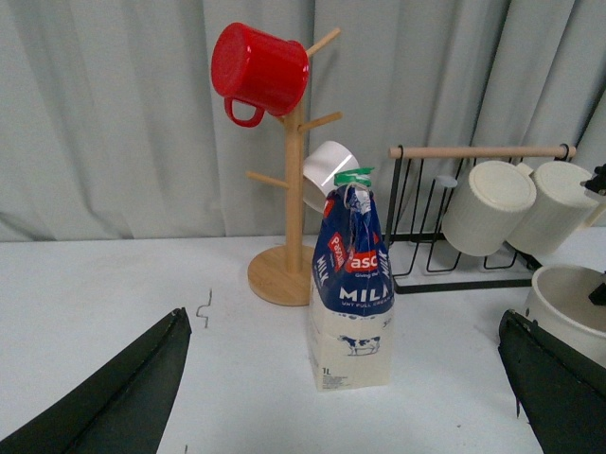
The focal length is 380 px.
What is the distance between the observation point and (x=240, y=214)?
0.58 m

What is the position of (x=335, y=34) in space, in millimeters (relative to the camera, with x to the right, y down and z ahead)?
(35, -215, 407)

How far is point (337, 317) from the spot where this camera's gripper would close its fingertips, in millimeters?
222

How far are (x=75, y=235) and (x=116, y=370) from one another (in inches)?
23.81

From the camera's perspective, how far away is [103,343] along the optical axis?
1.375ft

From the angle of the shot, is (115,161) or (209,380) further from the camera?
(115,161)

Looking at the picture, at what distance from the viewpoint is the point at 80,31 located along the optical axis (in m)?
0.41

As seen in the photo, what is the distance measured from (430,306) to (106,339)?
39.0 cm

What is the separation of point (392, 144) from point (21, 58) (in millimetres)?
462

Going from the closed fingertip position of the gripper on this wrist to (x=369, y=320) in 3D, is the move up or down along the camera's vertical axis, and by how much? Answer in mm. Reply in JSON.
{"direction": "down", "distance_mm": 52}

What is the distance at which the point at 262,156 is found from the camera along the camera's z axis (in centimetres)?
51.8

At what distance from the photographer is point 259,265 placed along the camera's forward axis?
529mm

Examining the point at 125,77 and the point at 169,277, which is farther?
the point at 169,277

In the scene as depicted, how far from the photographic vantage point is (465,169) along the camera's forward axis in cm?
52.7

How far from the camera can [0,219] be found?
22.02 inches

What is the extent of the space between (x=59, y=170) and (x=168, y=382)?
1.733 feet

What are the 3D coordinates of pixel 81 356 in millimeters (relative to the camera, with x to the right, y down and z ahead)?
(-239, 133, 404)

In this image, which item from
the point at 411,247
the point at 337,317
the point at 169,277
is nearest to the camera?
the point at 337,317

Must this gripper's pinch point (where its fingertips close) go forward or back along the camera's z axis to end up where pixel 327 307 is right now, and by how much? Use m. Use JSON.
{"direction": "forward", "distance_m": 0.215}

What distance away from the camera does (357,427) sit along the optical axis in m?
0.34

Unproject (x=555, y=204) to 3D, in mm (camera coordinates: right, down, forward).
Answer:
(283, -32, 421)

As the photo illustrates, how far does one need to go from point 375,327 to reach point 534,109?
402 millimetres

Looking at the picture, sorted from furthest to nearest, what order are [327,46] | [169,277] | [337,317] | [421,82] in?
[169,277], [421,82], [327,46], [337,317]

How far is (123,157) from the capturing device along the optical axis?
19.49 inches

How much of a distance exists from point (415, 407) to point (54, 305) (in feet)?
1.45

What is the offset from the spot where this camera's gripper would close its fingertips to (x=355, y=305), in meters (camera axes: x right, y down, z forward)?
(0.034, 0.038, 0.206)

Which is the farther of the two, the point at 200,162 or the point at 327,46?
the point at 200,162
